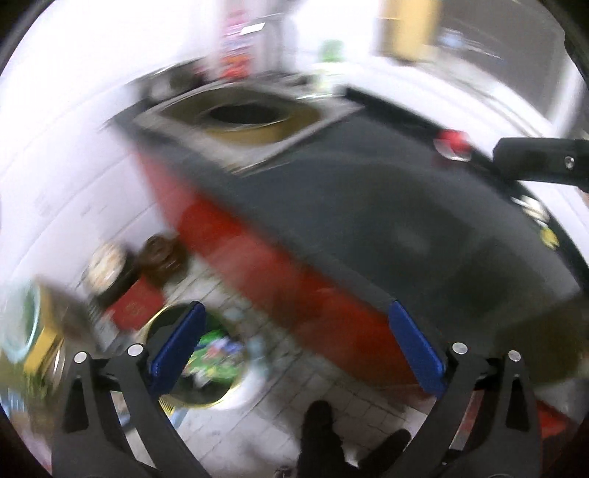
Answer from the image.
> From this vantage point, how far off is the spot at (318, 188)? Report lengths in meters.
0.315 m or so.
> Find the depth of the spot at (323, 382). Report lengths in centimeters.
Roughly 78.1 cm from the viewpoint.
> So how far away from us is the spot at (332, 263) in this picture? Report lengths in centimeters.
24.6 cm.
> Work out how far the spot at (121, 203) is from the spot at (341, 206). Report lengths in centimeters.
Approximately 91.3 cm.
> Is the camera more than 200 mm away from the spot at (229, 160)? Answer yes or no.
Yes
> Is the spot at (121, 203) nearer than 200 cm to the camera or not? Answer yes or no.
Yes
